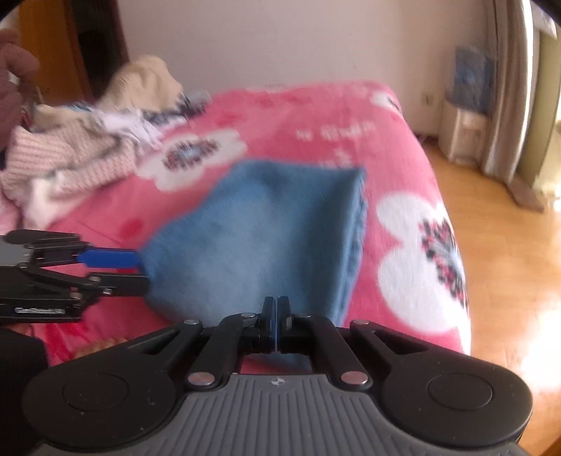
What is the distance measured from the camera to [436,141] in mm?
1428

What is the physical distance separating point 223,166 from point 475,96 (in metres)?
1.380

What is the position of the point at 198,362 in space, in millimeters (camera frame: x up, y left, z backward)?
(-32, 21, -61)

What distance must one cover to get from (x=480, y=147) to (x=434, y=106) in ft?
1.275

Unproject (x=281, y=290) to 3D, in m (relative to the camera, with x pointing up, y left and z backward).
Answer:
(-0.044, -0.002, -0.222)

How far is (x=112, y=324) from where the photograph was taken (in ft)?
0.839

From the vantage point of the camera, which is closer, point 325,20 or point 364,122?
point 364,122

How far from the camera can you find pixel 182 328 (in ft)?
0.267

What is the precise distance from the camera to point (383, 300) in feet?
0.746

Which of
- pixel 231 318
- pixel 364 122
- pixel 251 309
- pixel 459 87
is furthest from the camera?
pixel 459 87

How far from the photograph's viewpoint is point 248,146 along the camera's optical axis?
49.1 cm

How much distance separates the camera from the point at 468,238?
0.875 m

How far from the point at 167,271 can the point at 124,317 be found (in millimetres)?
94

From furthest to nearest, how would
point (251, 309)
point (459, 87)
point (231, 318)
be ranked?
point (459, 87), point (251, 309), point (231, 318)

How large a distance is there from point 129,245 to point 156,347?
1.030 feet

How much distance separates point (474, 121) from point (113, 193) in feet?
5.260

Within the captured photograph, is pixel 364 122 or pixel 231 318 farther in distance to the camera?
pixel 364 122

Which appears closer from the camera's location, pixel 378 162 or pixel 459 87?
pixel 378 162

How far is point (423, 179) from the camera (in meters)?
0.353

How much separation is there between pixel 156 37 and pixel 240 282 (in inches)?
80.10

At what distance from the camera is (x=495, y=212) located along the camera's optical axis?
95.8cm

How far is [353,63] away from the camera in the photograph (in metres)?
1.252

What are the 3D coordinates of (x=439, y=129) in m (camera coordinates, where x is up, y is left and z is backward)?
(0.713, -1.044, -1.353)
